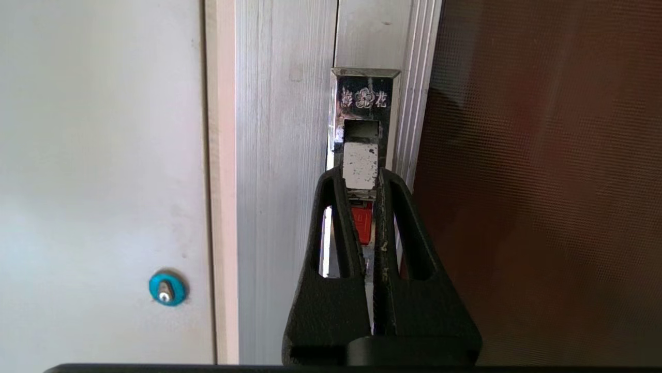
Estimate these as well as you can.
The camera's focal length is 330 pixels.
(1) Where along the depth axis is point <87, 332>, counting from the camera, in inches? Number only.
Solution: 19.2
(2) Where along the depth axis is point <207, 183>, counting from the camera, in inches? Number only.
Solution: 16.0
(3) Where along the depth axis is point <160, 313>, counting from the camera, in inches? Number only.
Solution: 18.3
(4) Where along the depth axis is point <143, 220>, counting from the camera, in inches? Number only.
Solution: 16.8
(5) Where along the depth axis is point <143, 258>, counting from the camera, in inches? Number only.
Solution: 17.5
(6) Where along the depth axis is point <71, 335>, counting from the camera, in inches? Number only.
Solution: 19.3
